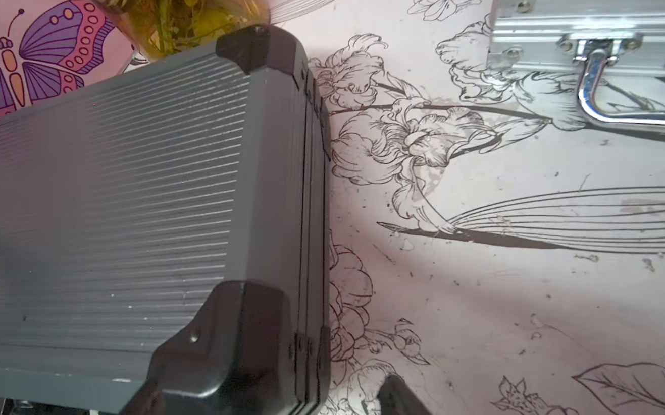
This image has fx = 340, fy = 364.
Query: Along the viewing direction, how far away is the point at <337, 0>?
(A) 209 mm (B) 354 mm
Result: (B) 354 mm
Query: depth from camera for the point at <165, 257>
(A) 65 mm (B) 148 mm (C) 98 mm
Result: (B) 148 mm
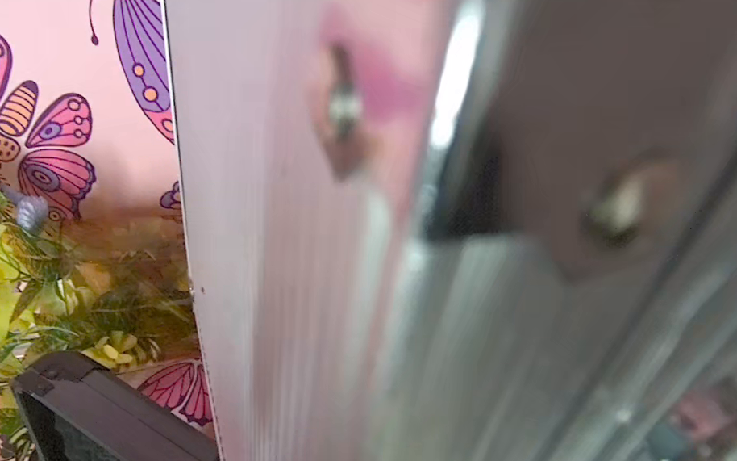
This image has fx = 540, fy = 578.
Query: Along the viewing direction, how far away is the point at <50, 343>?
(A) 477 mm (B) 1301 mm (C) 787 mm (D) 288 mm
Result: (A) 477 mm
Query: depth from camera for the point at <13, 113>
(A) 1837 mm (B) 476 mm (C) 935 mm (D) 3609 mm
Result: (B) 476 mm
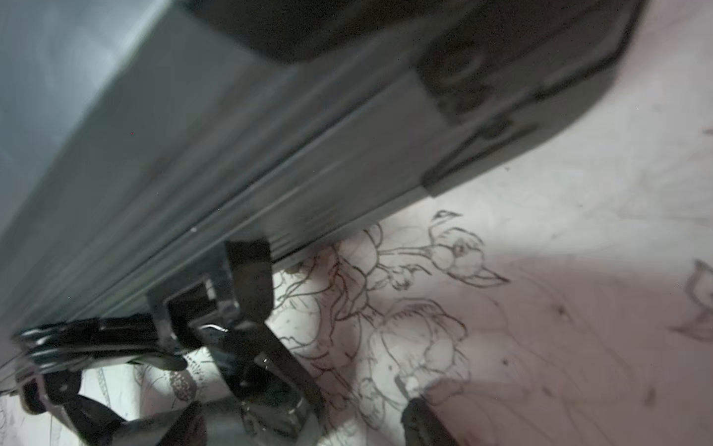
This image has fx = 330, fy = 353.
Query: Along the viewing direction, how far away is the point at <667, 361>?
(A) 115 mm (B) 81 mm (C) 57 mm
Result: (B) 81 mm
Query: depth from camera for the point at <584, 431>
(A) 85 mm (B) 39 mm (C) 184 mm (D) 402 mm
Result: (A) 85 mm
